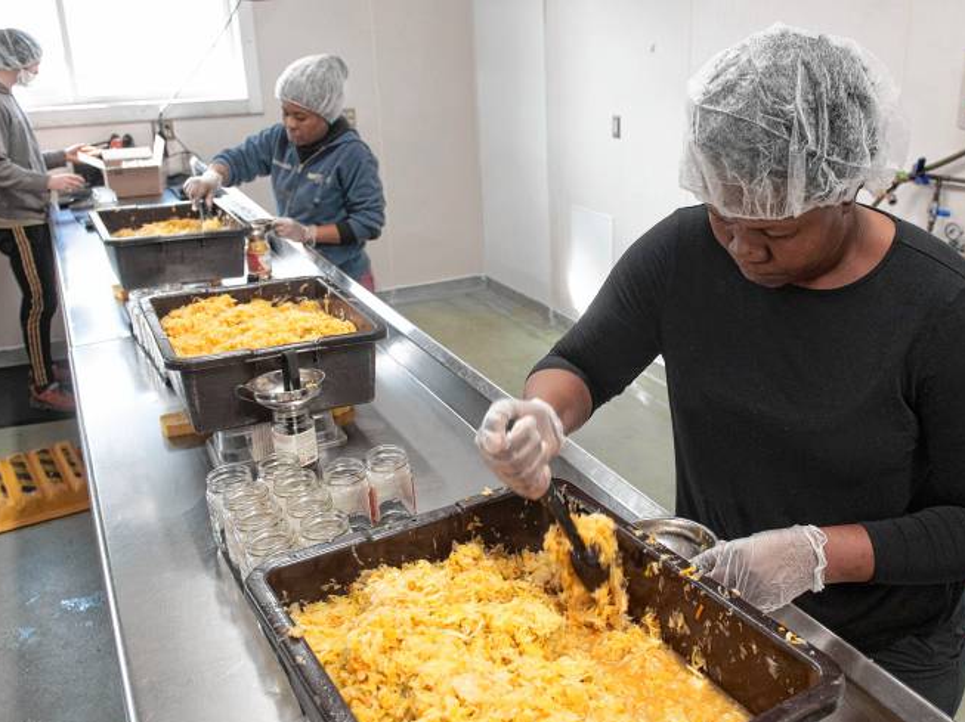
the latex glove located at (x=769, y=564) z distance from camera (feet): 4
